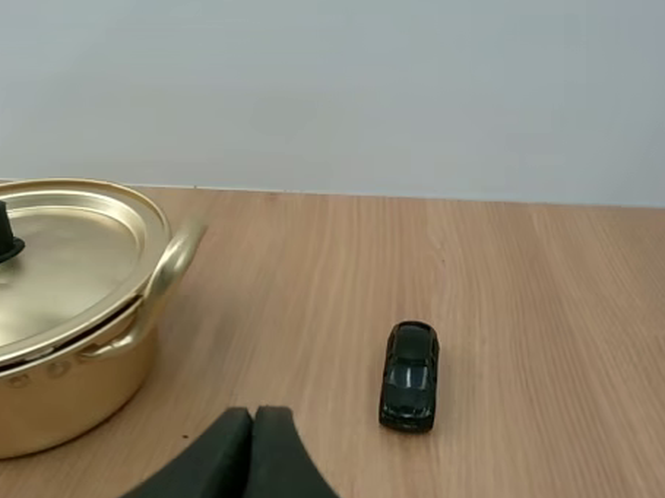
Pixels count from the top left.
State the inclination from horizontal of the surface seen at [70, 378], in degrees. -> 77
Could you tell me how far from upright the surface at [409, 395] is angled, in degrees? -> 79
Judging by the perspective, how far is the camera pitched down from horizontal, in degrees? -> 32
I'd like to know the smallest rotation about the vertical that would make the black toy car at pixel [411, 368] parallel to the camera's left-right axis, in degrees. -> 79
